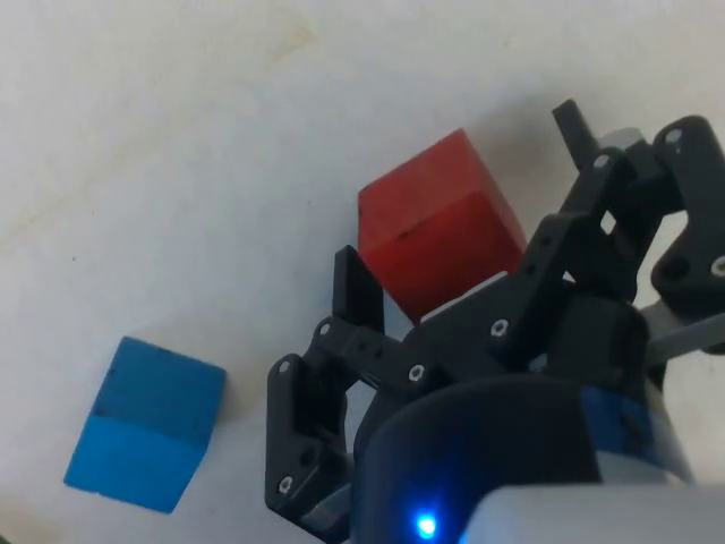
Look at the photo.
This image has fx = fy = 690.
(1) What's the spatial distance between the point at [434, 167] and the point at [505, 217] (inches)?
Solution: About 1.3 in.
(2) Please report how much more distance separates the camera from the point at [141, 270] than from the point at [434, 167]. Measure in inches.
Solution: About 1.8 in.
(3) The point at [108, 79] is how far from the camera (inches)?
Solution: About 9.9 in.
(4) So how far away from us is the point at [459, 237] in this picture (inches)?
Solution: About 9.1 in.
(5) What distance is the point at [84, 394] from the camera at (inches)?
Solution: About 13.3 in.
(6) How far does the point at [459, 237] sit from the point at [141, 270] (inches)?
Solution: About 5.7 in.
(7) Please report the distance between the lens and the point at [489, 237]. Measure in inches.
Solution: About 9.1 in.
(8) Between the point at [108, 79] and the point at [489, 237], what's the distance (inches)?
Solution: About 5.9 in.
